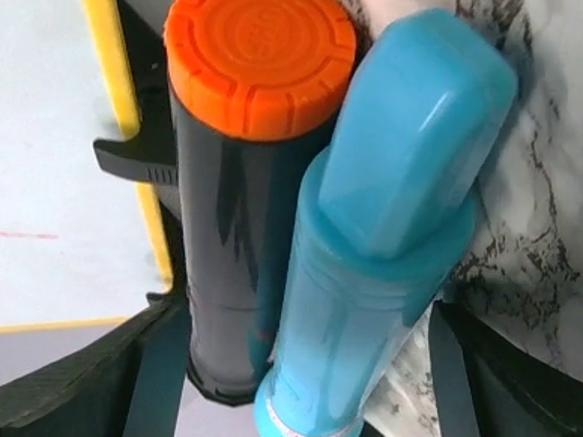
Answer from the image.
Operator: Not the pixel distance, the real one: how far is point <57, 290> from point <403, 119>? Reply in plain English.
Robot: Around 27.2 centimeters.
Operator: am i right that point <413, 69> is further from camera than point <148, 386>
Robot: No.
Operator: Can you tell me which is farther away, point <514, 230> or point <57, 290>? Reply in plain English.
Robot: Point <57, 290> is further away.
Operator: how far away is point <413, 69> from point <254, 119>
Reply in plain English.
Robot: The distance is about 3.2 centimeters.
